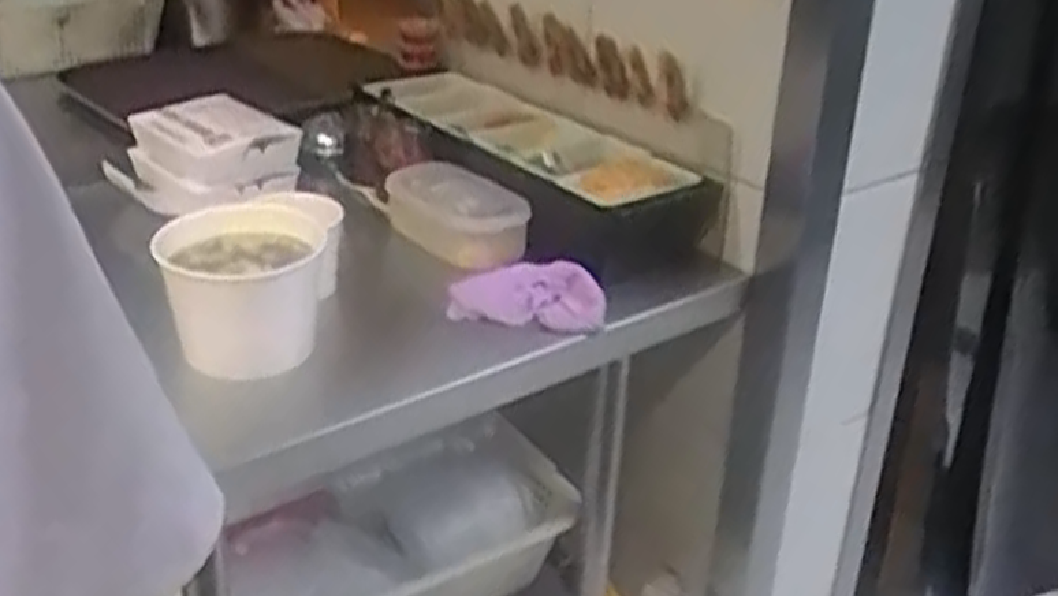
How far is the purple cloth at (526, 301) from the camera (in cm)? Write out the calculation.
Opposite edges: (448, 287), (606, 307)
True size: about 15.5 cm
Size in pixels = sqrt((606 - 448)^2 + (307 - 287)^2) = 159 px
Focal length: about 1100 px
Distance = focal length * true size / size in pixels = 1100 * 15.5 / 159 = 107.2 cm
